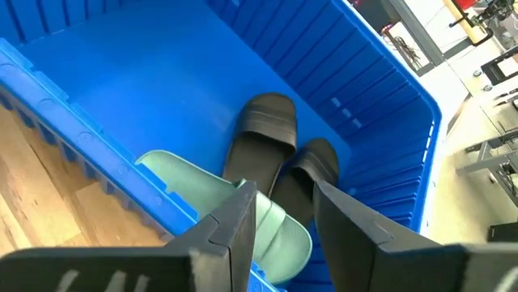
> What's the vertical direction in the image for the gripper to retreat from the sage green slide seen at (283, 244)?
Up.
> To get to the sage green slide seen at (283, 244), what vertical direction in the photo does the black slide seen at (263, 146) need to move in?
Down.
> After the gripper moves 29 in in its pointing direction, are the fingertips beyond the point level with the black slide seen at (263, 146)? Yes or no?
Yes.
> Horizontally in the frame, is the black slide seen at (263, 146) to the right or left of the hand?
Left.
